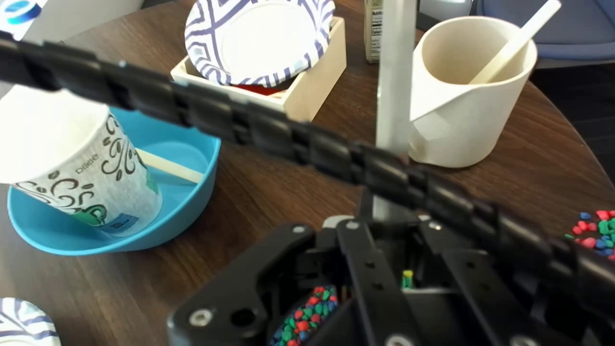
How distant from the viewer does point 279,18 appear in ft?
1.276

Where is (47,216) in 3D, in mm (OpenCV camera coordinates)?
(-218, 35, 293)

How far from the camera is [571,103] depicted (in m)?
1.437

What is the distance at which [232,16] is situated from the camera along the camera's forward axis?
387mm

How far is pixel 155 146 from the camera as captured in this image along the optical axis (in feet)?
1.238

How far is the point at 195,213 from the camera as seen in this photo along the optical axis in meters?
0.302

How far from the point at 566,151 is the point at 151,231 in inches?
13.96

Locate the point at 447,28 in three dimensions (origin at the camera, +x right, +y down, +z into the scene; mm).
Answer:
(107, -114, 276)

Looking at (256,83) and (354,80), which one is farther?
(354,80)

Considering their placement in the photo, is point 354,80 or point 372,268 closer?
point 372,268

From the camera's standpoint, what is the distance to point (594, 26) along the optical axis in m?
1.235

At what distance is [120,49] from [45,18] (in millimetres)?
736

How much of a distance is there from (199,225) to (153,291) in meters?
0.067

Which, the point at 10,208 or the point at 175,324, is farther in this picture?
the point at 10,208

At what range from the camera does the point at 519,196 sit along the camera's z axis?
0.299m

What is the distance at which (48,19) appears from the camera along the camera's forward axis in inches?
39.85

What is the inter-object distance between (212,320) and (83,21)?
136.2 cm

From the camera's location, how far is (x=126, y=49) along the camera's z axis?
0.506 metres

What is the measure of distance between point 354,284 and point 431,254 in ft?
0.126

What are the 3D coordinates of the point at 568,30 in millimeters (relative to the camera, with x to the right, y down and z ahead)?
(912, -511, 1249)

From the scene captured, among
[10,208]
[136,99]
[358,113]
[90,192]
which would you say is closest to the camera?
[136,99]

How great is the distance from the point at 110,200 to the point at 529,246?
0.280m

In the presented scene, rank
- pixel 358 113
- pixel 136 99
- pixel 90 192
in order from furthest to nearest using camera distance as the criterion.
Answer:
pixel 358 113 > pixel 90 192 > pixel 136 99
